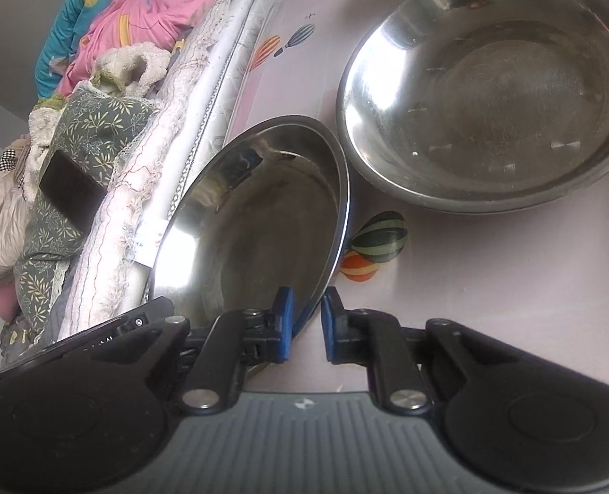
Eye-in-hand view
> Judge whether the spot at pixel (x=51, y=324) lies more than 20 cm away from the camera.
yes
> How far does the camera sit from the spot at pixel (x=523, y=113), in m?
about 0.155 m
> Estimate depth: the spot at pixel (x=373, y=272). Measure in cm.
about 19.1 cm
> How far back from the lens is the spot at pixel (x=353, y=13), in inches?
about 12.4 in
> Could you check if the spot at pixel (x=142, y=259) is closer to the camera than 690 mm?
yes
